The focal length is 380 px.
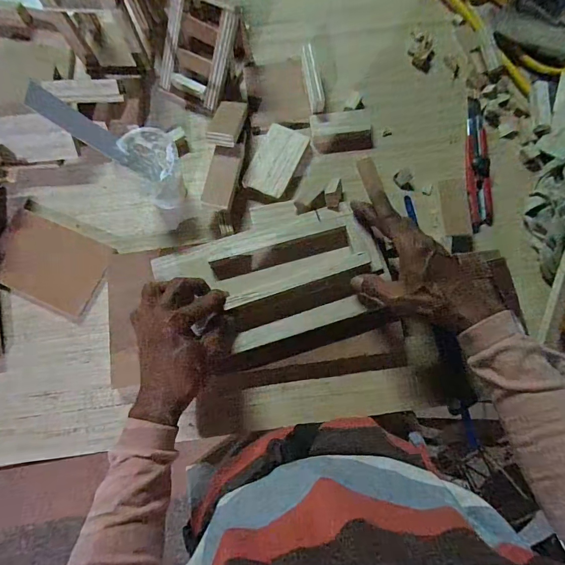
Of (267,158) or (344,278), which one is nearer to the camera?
(344,278)

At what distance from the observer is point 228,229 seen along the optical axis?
482mm

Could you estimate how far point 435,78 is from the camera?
1.771ft

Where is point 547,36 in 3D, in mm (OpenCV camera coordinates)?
(375, -348, 539)

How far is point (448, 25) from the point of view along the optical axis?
0.56 m

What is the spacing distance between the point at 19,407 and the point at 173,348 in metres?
0.25

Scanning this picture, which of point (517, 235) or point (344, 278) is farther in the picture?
point (517, 235)

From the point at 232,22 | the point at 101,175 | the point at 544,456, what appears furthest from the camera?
the point at 101,175

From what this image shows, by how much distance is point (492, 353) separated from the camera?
0.33 m

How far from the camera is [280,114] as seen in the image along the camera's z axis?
522 millimetres

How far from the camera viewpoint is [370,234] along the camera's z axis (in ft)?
1.47

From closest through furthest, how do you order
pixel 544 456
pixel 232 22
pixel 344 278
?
pixel 544 456 < pixel 344 278 < pixel 232 22

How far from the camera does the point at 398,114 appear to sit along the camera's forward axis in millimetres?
529

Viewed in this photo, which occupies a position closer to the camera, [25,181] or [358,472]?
[358,472]

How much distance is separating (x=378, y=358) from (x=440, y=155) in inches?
11.20

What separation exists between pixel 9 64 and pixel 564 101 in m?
0.75

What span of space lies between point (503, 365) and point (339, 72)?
0.44 meters

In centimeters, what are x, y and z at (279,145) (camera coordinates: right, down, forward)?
(-0.4, -18.1, 50.4)

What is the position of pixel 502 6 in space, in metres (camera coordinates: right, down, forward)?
(0.316, -0.395, 0.546)

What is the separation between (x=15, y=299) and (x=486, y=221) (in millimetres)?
605

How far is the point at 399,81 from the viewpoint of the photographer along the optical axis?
1.761 ft

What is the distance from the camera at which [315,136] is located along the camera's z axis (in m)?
0.52

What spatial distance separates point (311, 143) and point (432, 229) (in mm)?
198
